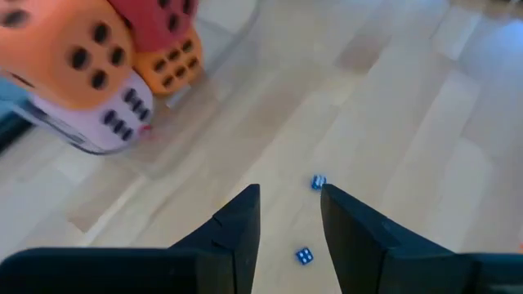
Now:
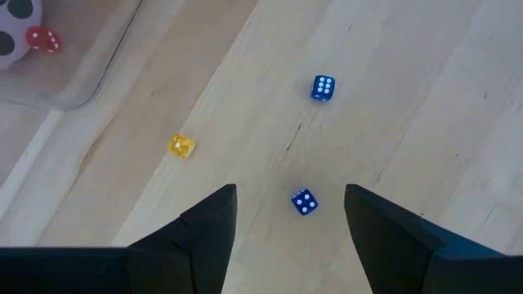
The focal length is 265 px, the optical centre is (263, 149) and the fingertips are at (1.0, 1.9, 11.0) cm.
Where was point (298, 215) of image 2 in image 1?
[300, 264]
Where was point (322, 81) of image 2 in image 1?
[318, 177]
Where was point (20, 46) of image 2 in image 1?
[136, 136]
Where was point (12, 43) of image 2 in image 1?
[134, 135]
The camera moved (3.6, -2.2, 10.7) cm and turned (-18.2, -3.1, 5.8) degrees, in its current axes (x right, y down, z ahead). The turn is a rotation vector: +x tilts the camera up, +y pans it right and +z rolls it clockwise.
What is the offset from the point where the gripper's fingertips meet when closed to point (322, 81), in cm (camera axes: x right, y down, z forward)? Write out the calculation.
Match in image 1: (318, 177)
Lens distortion: small
Without the rotation = (318, 177) rotated by (18.2, 3.1, -5.8) degrees = (333, 85)
Parallax in x = 333 - 322 = 11 px
Pixels from centre = 333 - 263 = 70 px
Depth = (focal length * move right - pixels from centre * move ahead) / parallax = (265 * 3.6 - 70 * 10.7) / 11 = (954 - 749) / 11 = 205 / 11 = 18.6 cm
Right of the camera = (x - centre x) * depth / focal length = (322 - 263) * 18.6 / 265 = 4.1 cm
Down from the camera = (y - centre y) * depth / focal length = (81 - 149) * 18.6 / 265 = -4.8 cm
Offset = (right, down, depth) - fingertips = (4.1, -4.8, 18.6) - (1.0, 1.9, 11.0) = (3.1, -6.7, 7.6) cm
Would the fingertips close on that exact spot? no
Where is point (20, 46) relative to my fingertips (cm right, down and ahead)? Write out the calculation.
Match in image 1: (136, 136)
Lens distortion: small
Without the rotation = (136, 136) rotated by (18.2, 3.1, -5.8) degrees = (141, 62)
Parallax in x = 141 - 20 = 121 px
Pixels from centre = 141 - 263 = -122 px
Depth = (focal length * move right - pixels from centre * move ahead) / parallax = (265 * 3.6 - (-122) * 10.7) / 121 = (954 - (-1305.4)) / 121 = 2259.4 / 121 = 18.7 cm
Right of the camera: about -17.3 cm
Down from the camera: about -7.4 cm
Offset = (right, down, depth) - fingertips = (-17.3, -7.4, 18.7) - (1.0, 1.9, 11.0) = (-18.3, -9.3, 7.7) cm
Would the fingertips close on that exact spot? no
